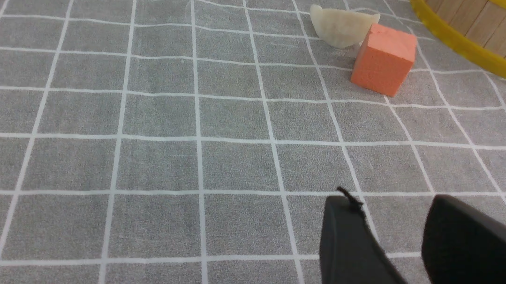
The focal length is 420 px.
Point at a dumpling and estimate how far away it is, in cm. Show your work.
Position in the image: (339, 26)
Endpoints: (339, 48), (345, 9)
Size in pixels = sqrt((345 - 339)**2 + (48 - 9)**2) = 39 px
Actual size ~ 3.3 cm
Depth = focal length * actual size / size in pixels = 420 * 3.3 / 39 = 35.5 cm
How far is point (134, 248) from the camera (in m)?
0.21
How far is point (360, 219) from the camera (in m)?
0.10
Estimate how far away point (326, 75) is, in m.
0.33
